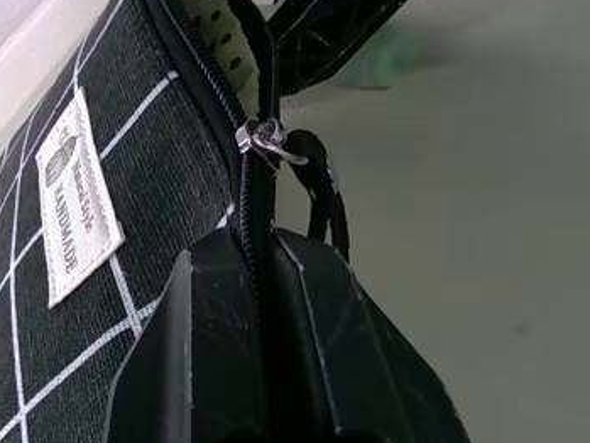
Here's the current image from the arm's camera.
Q1. Please tell me whether point x=393, y=350 or point x=166, y=71 is farther from the camera. Tell me briefly.
A1. It would be point x=166, y=71.

Q2. Compare the depth of point x=210, y=264 and point x=0, y=98; which is closer to the camera? Tell me briefly.
A2. Point x=210, y=264, it seems.

Q3. How do point x=80, y=398 and point x=22, y=320 compare, which is closer to the camera? Tell me briefly.
A3. Going with point x=80, y=398.

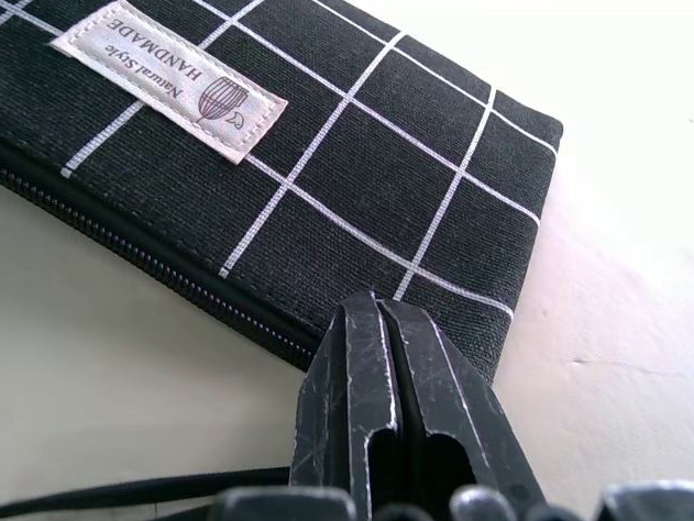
Q4. Please tell me whether point x=305, y=384 or point x=122, y=323 is farther from the camera. Tell me briefly.
A4. It would be point x=122, y=323.

Q5. How do point x=81, y=156 and point x=510, y=217 compare, which is closer to the camera? Tell me briefly.
A5. Going with point x=81, y=156.

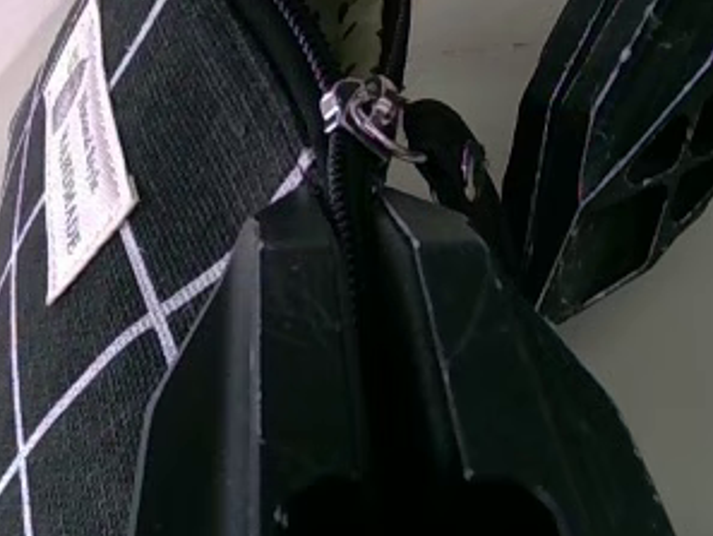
Q6. Please tell me whether point x=615, y=183 or point x=373, y=159 is farther from the camera. Tell me briefly.
A6. It would be point x=615, y=183.

Q7. How do point x=526, y=308 and point x=594, y=176 compare, which is closer to the camera? Tell me briefly.
A7. Going with point x=526, y=308.

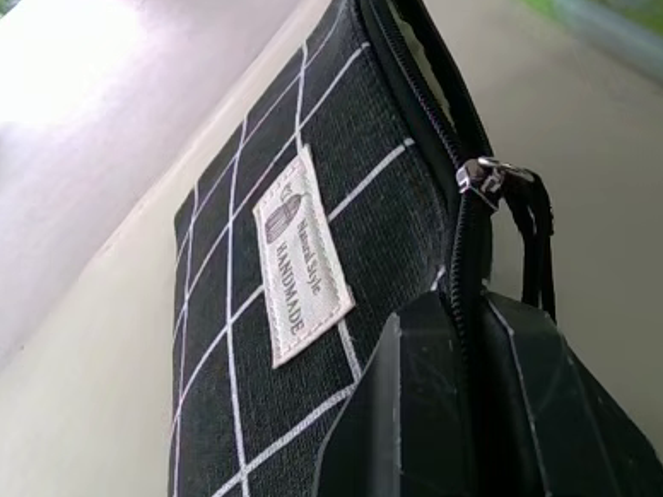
Q8. Please tell me whether point x=378, y=209 or point x=371, y=14 is farther from the camera. Tell me briefly.
A8. It would be point x=371, y=14.

Q9. How do point x=192, y=496 and point x=149, y=340 compare, which is closer to the camera? Tell me briefly.
A9. Going with point x=192, y=496.

